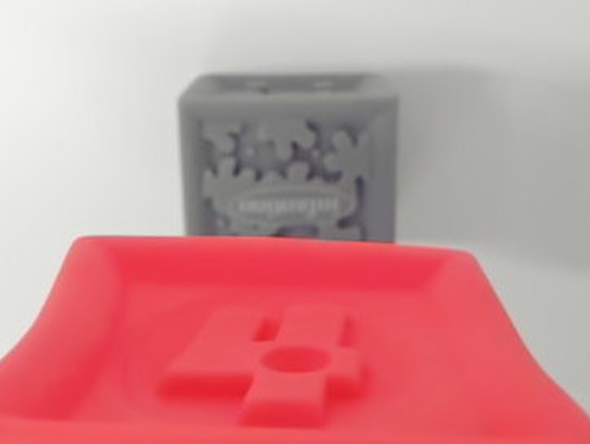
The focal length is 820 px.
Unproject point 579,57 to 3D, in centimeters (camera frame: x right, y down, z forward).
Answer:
(8.6, -4.9, 25.2)

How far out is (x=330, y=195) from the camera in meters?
0.213

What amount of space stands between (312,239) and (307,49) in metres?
0.067

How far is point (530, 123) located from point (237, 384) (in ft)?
0.662

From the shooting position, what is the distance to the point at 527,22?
250 mm

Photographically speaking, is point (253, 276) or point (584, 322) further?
point (584, 322)

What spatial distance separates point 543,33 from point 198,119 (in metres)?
0.112

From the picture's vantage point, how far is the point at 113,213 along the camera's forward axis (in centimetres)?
26.5

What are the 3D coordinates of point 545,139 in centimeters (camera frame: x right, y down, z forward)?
(7.8, -2.6, 25.9)

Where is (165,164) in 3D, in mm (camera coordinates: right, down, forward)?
(-41, -18, 261)

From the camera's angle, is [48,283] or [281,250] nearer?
[281,250]

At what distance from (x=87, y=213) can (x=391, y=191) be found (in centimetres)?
10.5

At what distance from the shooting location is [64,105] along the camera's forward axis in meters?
0.256

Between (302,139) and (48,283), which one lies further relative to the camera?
(48,283)

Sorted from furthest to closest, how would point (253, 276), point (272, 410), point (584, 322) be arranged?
point (584, 322) > point (253, 276) > point (272, 410)

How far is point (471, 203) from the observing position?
264mm

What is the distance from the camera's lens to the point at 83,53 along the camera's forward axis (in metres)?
0.252

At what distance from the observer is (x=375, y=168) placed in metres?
0.212

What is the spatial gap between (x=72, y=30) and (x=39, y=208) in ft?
0.187

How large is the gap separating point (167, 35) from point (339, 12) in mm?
52

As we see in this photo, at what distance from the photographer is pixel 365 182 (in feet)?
0.698

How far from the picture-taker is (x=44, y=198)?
264 millimetres

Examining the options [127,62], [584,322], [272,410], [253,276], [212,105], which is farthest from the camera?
[584,322]
